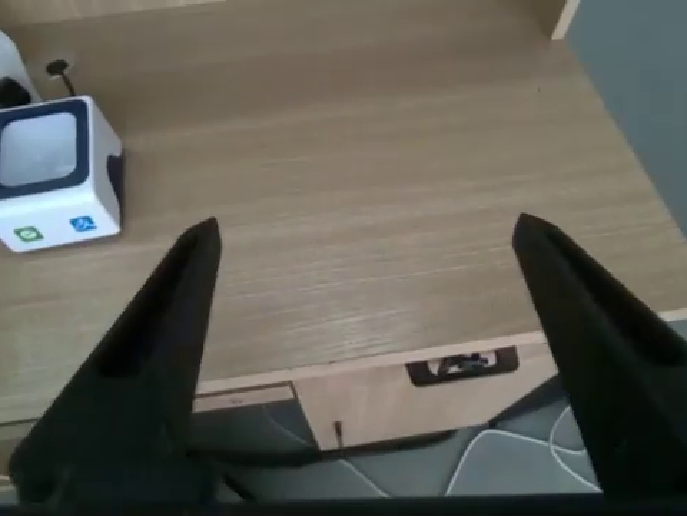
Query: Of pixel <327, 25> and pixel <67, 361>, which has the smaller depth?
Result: pixel <67, 361>
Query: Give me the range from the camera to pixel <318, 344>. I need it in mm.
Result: 386
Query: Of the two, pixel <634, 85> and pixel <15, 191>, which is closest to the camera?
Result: pixel <15, 191>
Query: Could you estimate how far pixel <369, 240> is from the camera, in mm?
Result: 435
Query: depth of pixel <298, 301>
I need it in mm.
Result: 404
